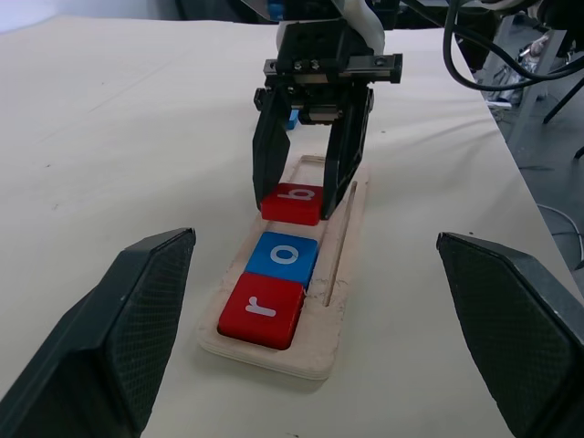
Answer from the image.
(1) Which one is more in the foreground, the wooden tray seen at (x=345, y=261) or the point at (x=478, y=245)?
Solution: point at (x=478, y=245)
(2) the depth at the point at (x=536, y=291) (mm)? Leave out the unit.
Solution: 66
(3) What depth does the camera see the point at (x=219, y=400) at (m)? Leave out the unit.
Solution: 0.145
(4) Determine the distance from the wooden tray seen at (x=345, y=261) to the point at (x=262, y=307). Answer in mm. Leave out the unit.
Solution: 57
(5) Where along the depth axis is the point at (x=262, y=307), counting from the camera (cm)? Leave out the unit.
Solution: 16.7
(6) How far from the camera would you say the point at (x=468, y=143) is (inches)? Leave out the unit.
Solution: 12.8
